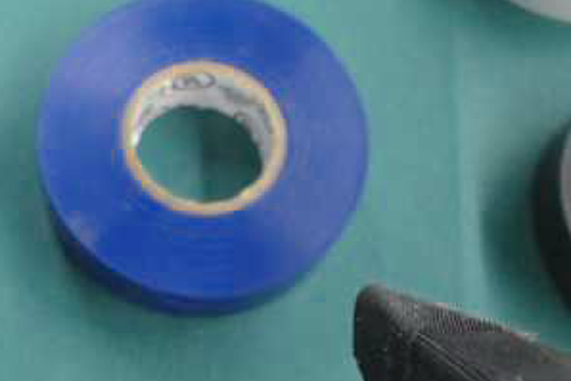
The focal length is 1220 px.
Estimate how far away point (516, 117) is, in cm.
29.5
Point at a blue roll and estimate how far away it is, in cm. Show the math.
Position in the image: (211, 50)
Endpoints: (39, 152), (366, 152)
Size in pixels = 366 - 39 = 327 px
Real size ≈ 7.3 cm
Depth = focal length · real size / size in pixels = 1220 · 7.3 / 327 = 27.2 cm
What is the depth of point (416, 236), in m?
0.28
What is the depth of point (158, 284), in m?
0.26
